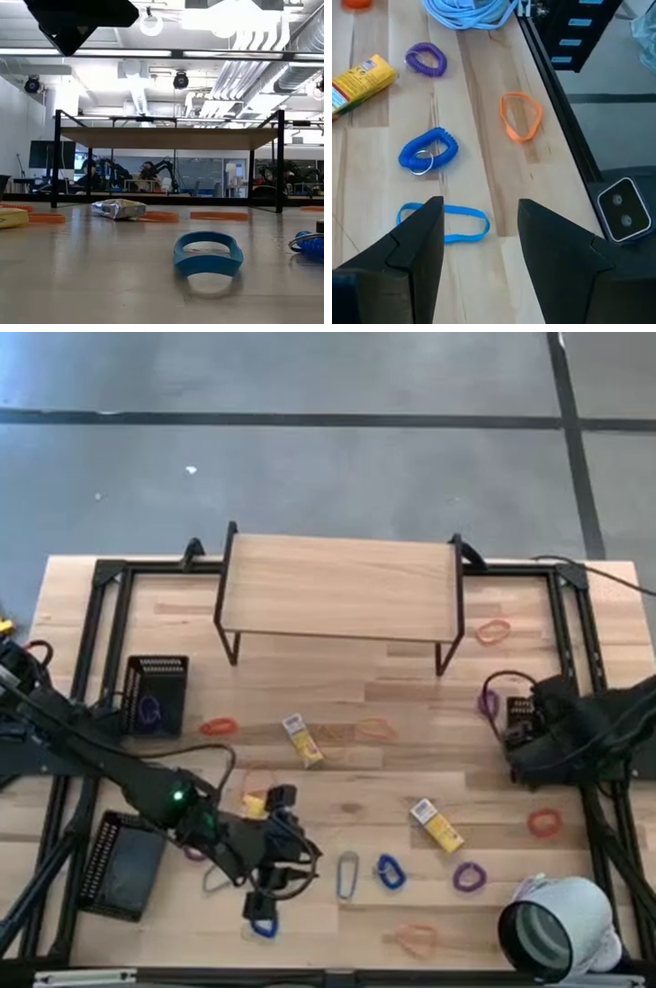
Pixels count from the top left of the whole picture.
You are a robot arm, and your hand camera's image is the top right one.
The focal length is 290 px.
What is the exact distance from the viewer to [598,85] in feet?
6.029

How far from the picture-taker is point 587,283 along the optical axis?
0.209 ft

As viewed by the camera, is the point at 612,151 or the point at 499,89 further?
the point at 612,151

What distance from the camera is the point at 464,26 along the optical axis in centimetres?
38.7

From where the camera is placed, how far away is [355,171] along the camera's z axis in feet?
0.808

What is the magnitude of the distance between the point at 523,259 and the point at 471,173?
0.088 meters

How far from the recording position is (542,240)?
85mm

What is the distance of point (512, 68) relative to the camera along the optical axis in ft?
1.211

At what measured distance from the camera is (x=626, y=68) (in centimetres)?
200.1

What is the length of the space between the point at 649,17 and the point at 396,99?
239.3 centimetres

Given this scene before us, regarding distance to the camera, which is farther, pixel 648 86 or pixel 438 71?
pixel 648 86

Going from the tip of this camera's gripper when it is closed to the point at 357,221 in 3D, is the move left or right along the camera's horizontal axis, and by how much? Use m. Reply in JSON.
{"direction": "left", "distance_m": 0.105}

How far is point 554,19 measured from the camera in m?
0.569

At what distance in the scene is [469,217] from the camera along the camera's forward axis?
0.248 meters

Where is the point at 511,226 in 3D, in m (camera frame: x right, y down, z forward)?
(0.014, 0.055, 0.253)

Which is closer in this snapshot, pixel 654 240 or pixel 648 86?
pixel 654 240

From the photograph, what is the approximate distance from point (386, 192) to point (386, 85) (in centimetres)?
12.7

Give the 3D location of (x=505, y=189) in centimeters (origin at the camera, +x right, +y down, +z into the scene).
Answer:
(0.9, 2.5, 27.2)

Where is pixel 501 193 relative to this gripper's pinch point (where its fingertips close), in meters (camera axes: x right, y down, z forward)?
(0.011, 0.008, 0.159)

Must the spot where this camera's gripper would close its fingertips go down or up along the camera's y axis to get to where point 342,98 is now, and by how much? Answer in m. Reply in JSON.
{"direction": "up", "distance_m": 0.083}

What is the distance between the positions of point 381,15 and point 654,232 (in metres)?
0.394

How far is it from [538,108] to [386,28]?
0.222m

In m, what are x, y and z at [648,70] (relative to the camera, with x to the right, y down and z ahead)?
(0.991, -0.594, 2.038)

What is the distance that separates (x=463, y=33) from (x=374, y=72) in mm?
150

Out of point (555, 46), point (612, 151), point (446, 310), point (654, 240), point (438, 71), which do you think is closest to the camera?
point (446, 310)

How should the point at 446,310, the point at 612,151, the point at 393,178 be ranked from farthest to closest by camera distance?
the point at 612,151
the point at 393,178
the point at 446,310

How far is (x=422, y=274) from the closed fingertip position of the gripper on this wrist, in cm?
4.5
